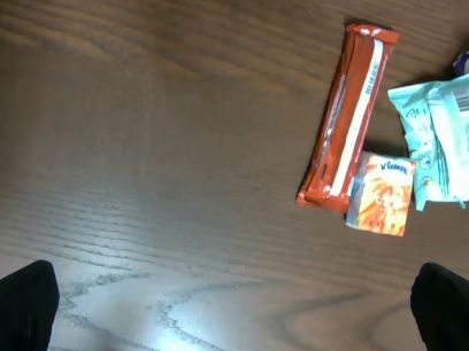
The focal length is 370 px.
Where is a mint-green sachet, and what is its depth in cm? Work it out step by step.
Pixel: (438, 104)
Edges: (437, 81), (460, 202)
Size in the image = sqrt((460 - 437)**2 + (202 - 81)**2) = 123 px
True size ~ 11.7 cm
Distance = focal length * true size / size in the image = 370 * 11.7 / 123 = 35.2 cm
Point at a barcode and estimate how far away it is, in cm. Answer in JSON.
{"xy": [463, 98], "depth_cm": 33.6}
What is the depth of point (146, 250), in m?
0.335
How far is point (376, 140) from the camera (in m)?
0.373
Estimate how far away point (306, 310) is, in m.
0.368
